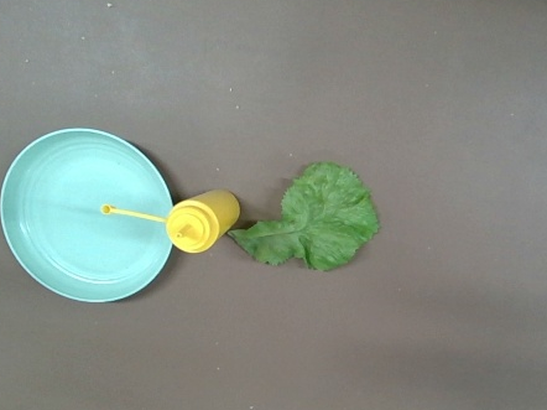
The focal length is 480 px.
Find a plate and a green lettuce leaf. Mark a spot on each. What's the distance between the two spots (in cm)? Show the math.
Plate: pixel (88, 255), depth ≈ 57.0 cm
Green lettuce leaf: pixel (331, 218), depth ≈ 55.2 cm
Offset in the image plane ≈ 29.3 cm
Depth offset = 57.0 − 55.2 = 1.8 cm
Total distance = √(offset in the image plane² + depth offset²) = √(29.3² + 1.8²) = 29.4 cm
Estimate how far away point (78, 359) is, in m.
0.605
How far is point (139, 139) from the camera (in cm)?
54.7
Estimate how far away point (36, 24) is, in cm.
52.2
